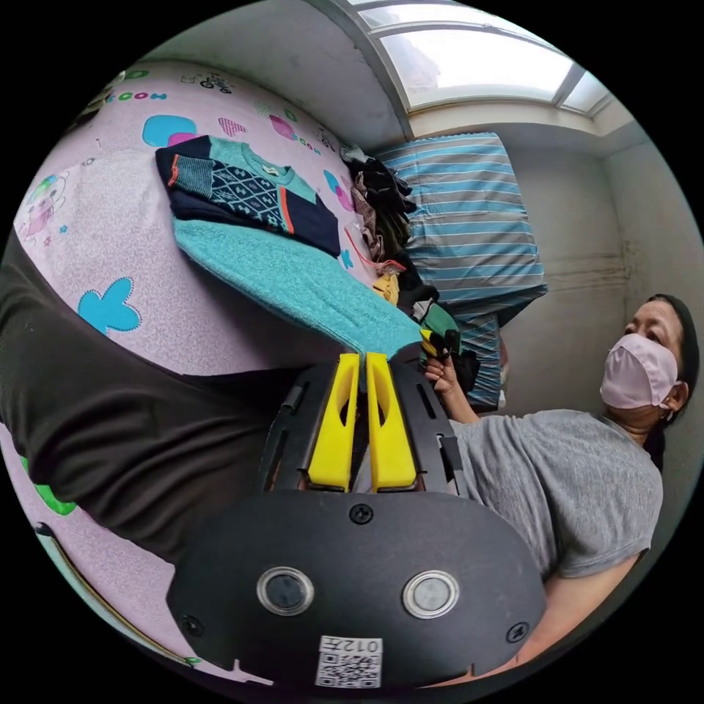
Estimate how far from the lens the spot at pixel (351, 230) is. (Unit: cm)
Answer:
85.7 cm or so.
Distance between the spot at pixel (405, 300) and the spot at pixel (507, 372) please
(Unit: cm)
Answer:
approx 167.3 cm
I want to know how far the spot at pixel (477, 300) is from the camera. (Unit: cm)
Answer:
Looks like 133.8 cm.
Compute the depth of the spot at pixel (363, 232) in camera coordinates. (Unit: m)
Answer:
The depth is 0.928 m.
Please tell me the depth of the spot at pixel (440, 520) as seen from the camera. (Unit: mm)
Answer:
It's roughly 43 mm from the lens.
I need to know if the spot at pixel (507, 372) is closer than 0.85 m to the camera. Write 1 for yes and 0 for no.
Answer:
0
